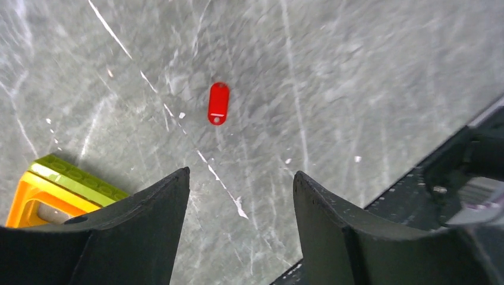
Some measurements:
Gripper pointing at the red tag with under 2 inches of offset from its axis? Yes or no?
No
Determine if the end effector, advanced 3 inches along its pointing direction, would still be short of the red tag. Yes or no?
Yes
